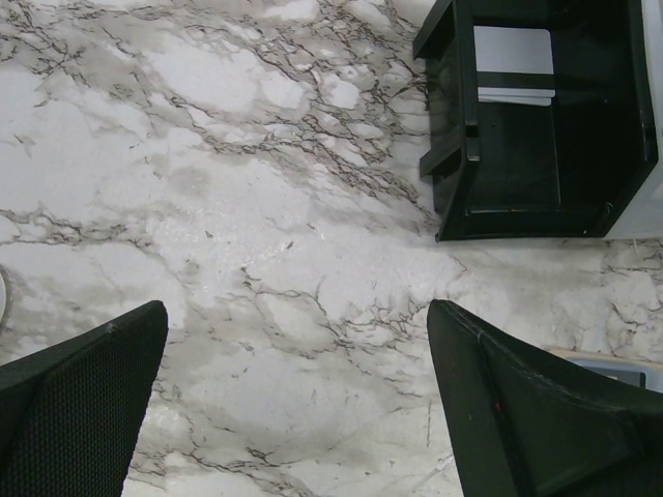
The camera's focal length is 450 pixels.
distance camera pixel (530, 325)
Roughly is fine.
About 13 in
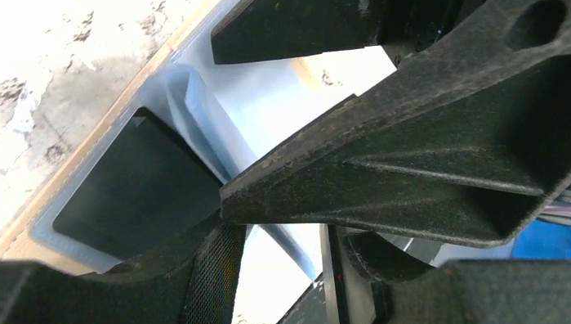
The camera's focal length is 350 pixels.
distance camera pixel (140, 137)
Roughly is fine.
About 6 in
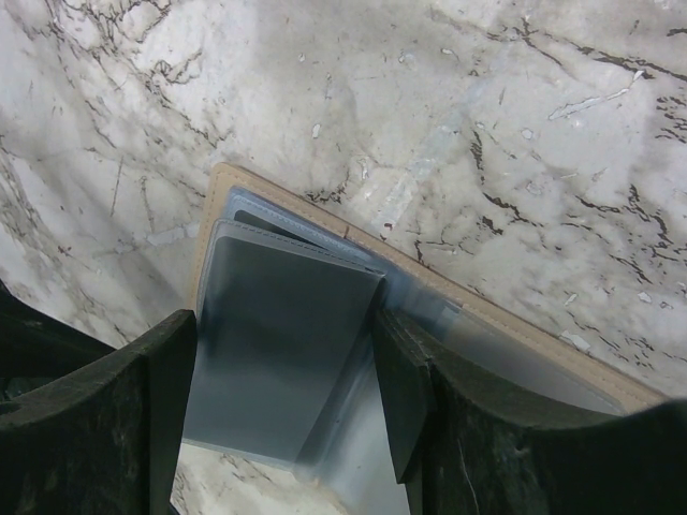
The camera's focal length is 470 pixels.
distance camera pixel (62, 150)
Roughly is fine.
About 9 in
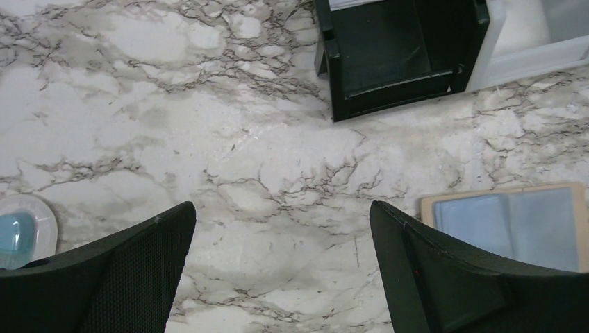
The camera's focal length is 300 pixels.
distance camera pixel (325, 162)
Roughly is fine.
About 12 in
